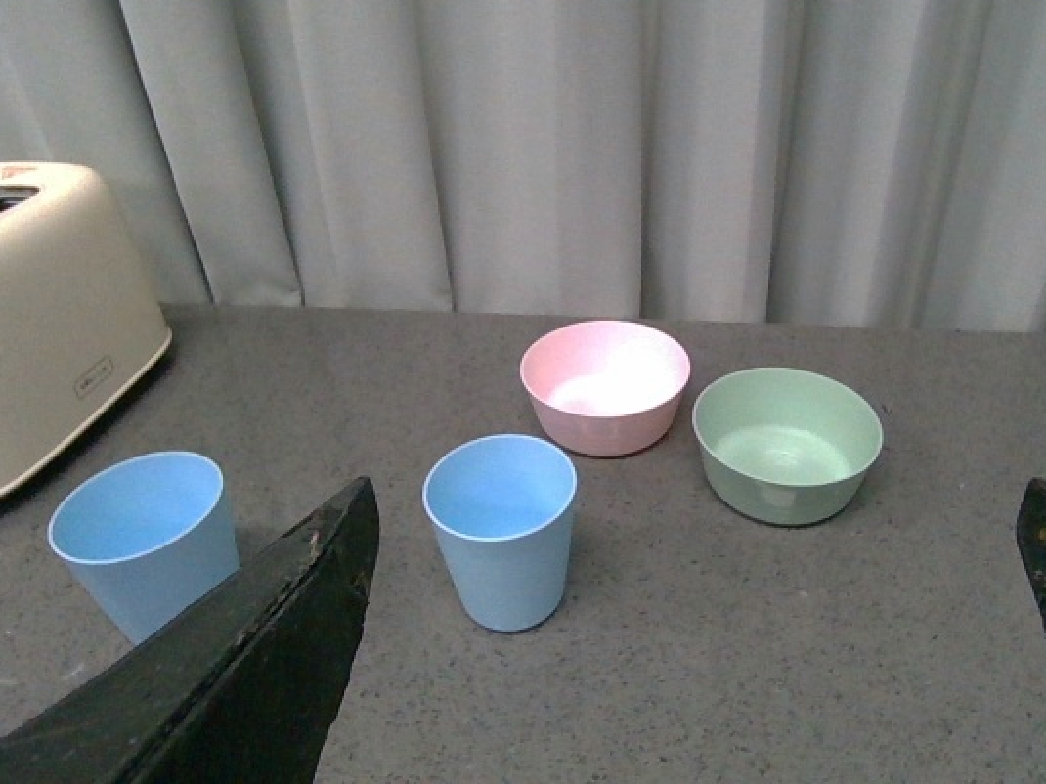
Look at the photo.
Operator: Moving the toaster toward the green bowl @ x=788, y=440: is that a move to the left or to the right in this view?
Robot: Right.
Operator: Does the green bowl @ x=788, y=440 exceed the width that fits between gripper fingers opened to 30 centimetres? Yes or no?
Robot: No.
